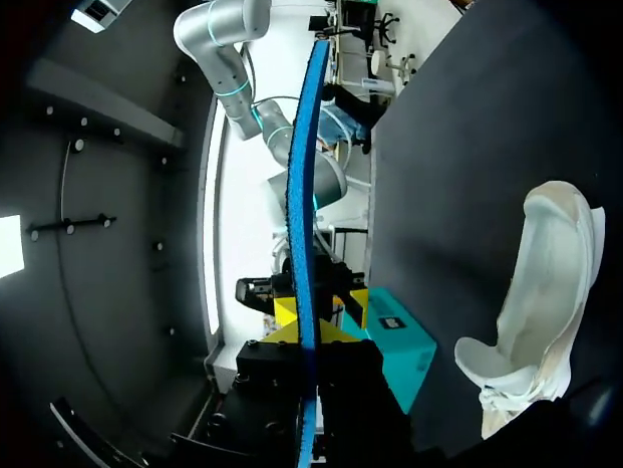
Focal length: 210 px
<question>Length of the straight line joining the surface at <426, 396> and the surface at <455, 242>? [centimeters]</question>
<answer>33.3 cm</answer>
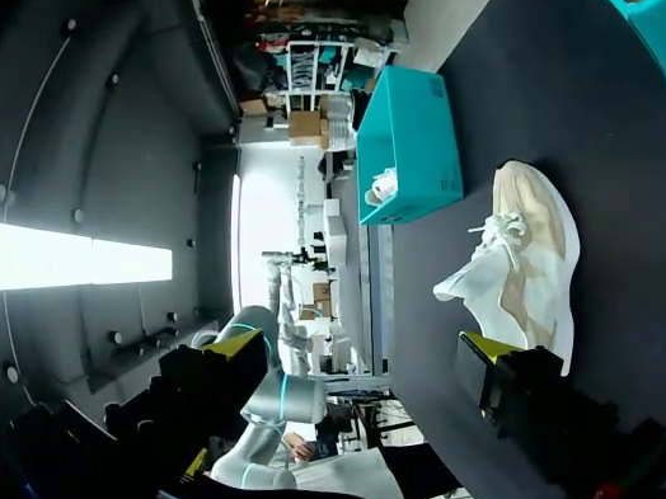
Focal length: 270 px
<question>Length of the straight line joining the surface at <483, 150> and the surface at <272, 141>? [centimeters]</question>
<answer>510.4 cm</answer>
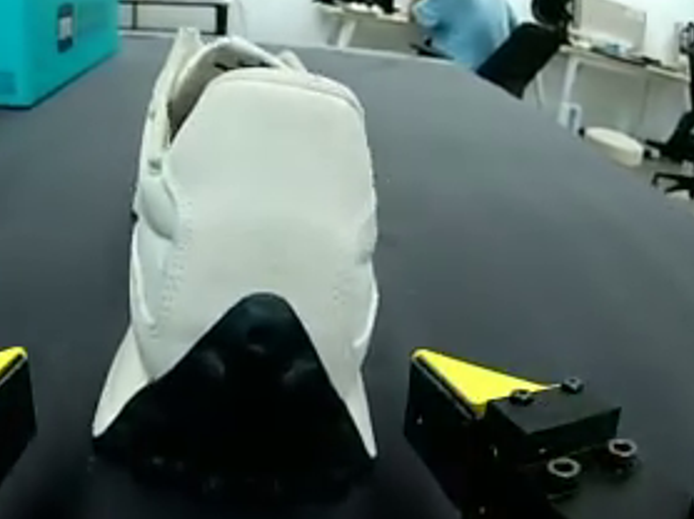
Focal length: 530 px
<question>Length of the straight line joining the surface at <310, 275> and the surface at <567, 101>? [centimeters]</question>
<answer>346.6 cm</answer>
